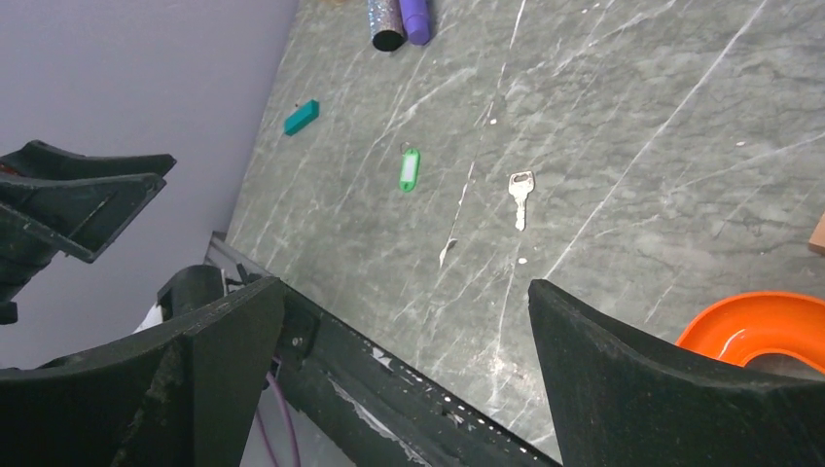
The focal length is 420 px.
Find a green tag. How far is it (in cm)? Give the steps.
Position in the image: (411, 158)
Edges: (406, 192), (412, 148)
Span in pixels = sqrt((412 - 406)**2 + (192 - 148)**2) = 44 px
Actual span ~ 5.0 cm
Depth = focal length * actual span / span in pixels = 420 * 5.0 / 44 = 47.7 cm
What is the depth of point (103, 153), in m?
0.652
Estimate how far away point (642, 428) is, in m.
0.071
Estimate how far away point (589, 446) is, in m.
0.094
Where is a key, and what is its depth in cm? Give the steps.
Position in the image: (522, 182)
Edges: (521, 172), (521, 230)
Span in pixels = 230 - 172 = 58 px
Actual span ~ 5.2 cm
Depth = focal length * actual span / span in pixels = 420 * 5.2 / 58 = 37.7 cm
